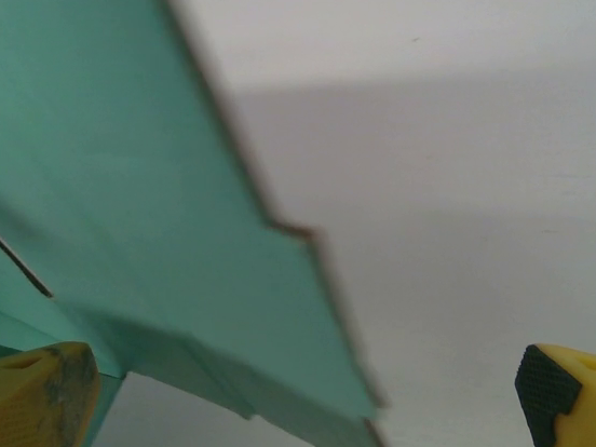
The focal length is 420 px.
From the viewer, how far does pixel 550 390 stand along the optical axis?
0.08 meters

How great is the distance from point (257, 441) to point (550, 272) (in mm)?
159

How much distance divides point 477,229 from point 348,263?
0.225 ft

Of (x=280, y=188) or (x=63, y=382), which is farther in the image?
(x=280, y=188)

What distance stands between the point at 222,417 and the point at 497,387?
0.421ft

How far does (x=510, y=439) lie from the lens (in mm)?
174

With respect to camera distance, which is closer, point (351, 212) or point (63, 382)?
point (63, 382)

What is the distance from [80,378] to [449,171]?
7.94 inches

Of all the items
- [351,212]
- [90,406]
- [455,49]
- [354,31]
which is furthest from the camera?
[354,31]

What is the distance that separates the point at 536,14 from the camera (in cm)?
26.0

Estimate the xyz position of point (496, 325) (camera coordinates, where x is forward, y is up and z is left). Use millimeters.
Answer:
(193, -47, -91)

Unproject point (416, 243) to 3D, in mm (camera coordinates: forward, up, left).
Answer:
(220, -10, -62)

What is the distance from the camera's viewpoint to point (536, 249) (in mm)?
202

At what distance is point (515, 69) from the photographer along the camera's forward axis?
0.810ft

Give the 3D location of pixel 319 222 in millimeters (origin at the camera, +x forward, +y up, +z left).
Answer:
(240, 1, -12)

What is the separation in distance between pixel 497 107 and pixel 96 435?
28.5cm

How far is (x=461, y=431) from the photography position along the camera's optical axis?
180 millimetres

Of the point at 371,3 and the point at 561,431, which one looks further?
the point at 371,3

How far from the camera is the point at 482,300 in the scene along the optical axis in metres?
0.20

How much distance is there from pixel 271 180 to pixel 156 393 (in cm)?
13.5

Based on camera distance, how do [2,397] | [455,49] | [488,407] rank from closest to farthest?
[2,397] < [488,407] < [455,49]

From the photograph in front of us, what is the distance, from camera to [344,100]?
272 mm

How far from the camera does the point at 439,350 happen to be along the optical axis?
0.20m
